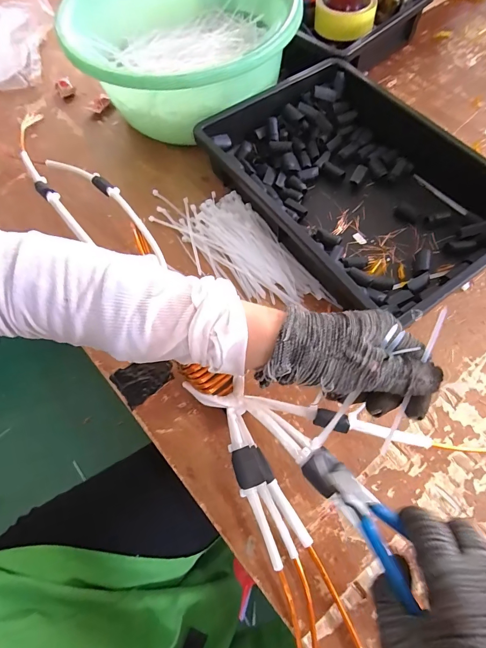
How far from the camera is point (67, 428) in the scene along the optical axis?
112.9 cm

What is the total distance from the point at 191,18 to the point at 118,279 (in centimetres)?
56.5

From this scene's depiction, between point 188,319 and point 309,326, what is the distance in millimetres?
78

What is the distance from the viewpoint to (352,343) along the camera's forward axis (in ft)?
0.692

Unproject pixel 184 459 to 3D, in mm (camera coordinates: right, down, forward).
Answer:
(-57, 135, 329)

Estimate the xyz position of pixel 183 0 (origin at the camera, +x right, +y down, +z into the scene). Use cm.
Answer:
(-8.5, -48.2, 57.6)

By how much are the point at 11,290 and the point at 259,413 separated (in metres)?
0.192

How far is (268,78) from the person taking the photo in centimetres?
48.5

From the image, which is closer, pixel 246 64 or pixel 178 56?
pixel 246 64

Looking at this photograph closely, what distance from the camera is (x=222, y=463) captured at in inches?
12.77

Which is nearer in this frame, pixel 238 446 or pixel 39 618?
pixel 238 446

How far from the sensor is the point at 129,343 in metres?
0.238

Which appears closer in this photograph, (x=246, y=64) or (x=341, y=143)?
(x=246, y=64)

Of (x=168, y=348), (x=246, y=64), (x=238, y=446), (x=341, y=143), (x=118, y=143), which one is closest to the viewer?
(x=168, y=348)

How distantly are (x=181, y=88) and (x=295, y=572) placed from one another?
1.691ft

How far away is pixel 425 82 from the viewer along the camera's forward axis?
578 millimetres

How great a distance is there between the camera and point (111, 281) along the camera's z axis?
23.1 cm

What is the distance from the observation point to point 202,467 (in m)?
0.324

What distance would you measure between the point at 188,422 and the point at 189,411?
0.039ft

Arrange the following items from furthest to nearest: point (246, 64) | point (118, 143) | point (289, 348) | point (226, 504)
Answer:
point (118, 143), point (246, 64), point (226, 504), point (289, 348)

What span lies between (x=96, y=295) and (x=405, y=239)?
0.368 m

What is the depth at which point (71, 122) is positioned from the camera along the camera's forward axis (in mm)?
586

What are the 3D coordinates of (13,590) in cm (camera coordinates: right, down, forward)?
(-22.8, 26.7, 33.3)
